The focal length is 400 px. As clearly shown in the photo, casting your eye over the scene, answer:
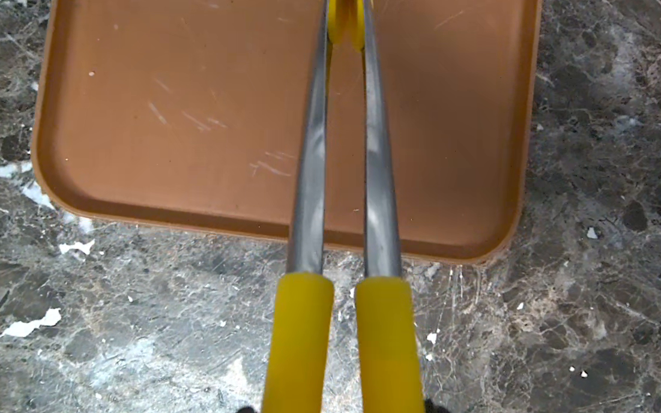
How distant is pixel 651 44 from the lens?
25.0cm

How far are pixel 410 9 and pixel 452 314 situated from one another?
0.170 m

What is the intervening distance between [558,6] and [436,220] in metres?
0.148

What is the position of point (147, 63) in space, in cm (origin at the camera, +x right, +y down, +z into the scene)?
(-10.3, -7.5, 22.7)

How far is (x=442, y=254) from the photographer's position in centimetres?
23.6

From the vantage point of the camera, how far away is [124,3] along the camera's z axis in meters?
0.226

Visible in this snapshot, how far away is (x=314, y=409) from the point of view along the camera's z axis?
80 millimetres

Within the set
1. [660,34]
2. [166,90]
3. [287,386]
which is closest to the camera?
[287,386]

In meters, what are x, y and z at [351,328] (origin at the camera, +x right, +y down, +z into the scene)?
(0.012, 0.065, 0.235)

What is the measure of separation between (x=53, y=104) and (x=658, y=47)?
364 millimetres

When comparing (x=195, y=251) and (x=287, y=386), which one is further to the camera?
(x=195, y=251)

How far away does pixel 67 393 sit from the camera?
22.6 centimetres

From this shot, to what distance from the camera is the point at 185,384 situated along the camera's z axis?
0.230 metres

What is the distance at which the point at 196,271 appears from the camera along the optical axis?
0.231m

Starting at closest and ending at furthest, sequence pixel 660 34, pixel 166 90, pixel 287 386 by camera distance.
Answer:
pixel 287 386 → pixel 166 90 → pixel 660 34

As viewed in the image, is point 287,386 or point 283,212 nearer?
point 287,386

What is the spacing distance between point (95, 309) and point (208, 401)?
0.257ft

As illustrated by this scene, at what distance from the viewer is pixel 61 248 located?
226mm

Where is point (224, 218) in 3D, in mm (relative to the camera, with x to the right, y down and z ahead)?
(-59, 6, 229)

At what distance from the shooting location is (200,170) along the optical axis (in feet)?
0.749

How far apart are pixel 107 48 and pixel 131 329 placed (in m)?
0.147

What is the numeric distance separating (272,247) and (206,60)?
0.349 feet
